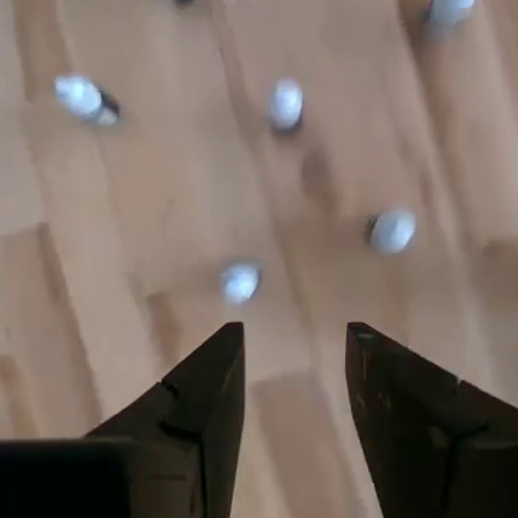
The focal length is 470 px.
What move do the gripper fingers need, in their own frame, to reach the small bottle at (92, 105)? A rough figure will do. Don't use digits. left nine centimetres, up five centimetres, forward fifteen centimetres
